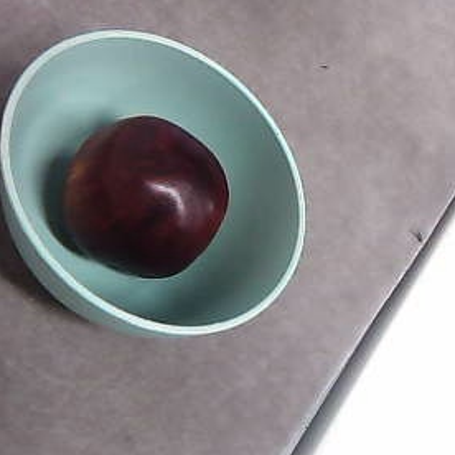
I need the width of the plum. Answer in centimeters. Just the number. Answer: 5.9
Which one is farther, camera-wise: the bowl or the plum? Answer: bowl
